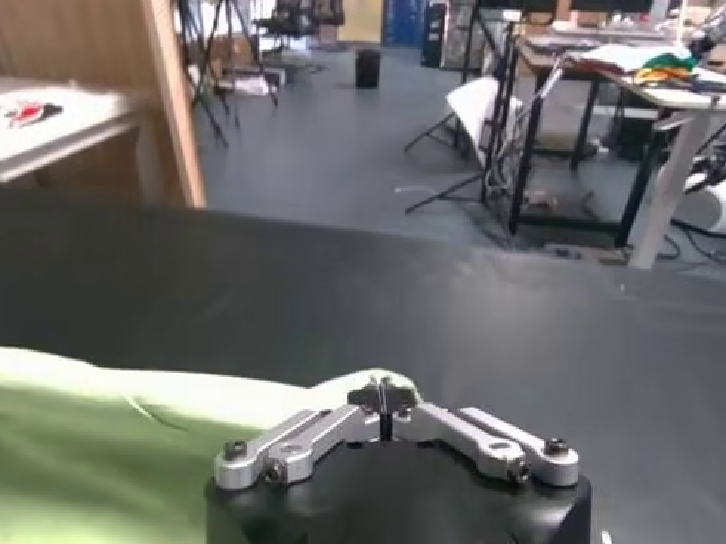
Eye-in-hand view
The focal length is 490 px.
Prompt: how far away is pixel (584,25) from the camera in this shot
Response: 341.0 cm

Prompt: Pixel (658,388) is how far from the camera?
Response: 36.9 cm

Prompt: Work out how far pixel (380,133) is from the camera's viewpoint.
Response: 362.6 cm

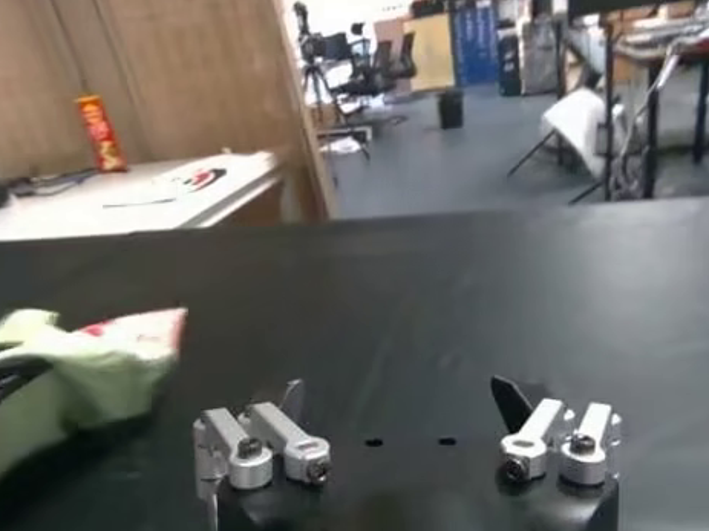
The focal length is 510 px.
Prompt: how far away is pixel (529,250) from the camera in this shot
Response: 50.0 cm

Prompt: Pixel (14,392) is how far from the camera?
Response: 29.6 cm

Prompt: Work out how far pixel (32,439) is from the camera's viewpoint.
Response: 32.5 cm

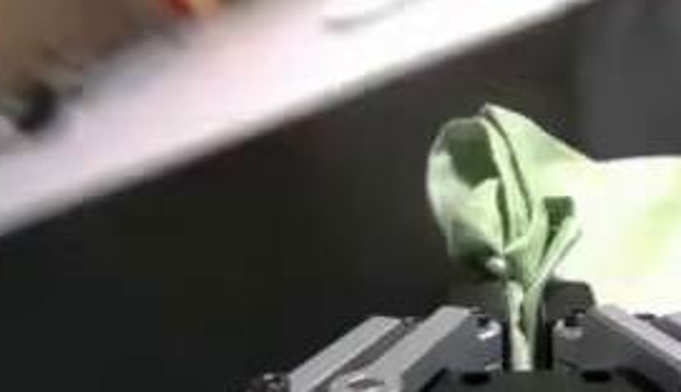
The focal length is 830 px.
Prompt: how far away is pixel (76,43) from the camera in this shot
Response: 173.1 cm

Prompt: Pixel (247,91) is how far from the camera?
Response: 79.6 cm

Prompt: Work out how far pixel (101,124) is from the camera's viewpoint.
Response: 95.5 cm

